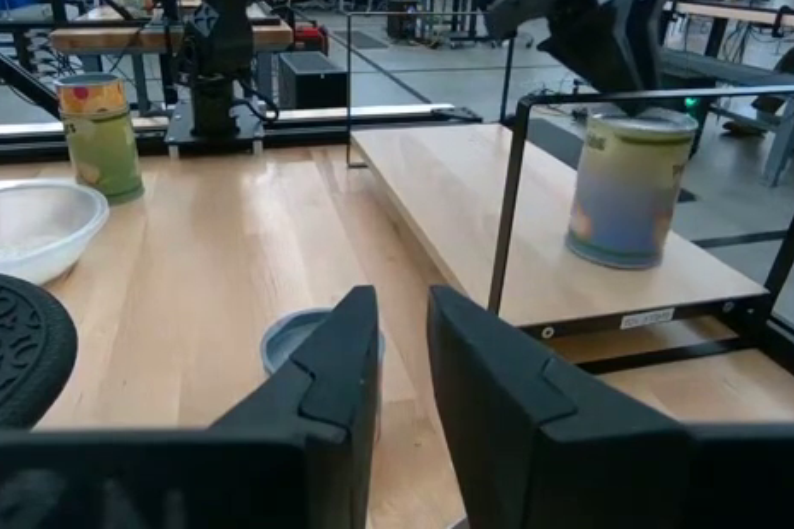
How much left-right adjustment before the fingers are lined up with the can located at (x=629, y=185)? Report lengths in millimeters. 169 to the right
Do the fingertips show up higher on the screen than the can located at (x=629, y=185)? no
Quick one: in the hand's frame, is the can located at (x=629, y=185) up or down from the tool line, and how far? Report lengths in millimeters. 47 down
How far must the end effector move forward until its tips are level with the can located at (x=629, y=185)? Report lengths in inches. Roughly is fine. 10
